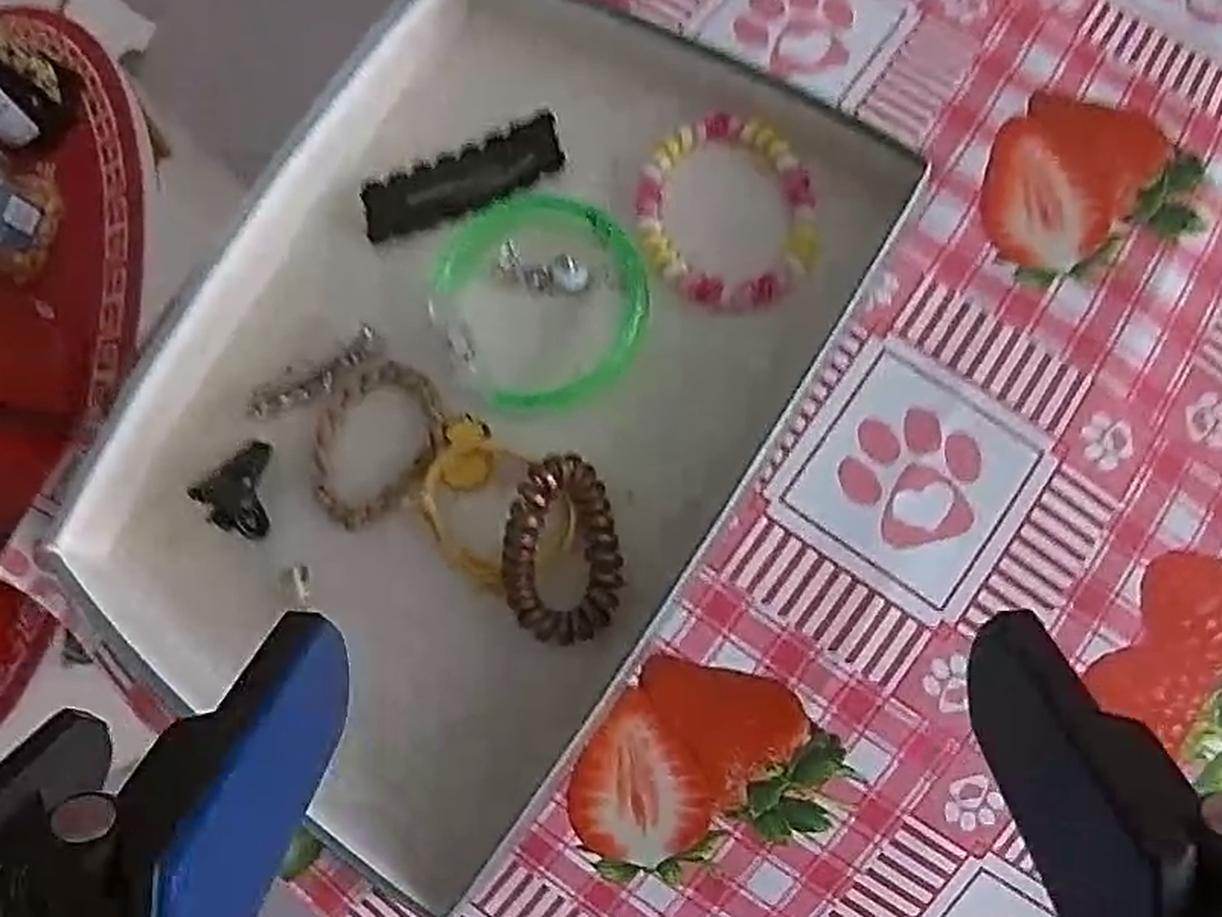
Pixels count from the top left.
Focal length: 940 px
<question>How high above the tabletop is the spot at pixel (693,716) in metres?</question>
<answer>0.000 m.</answer>
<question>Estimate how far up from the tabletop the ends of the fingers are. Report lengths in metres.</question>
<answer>0.177 m.</answer>
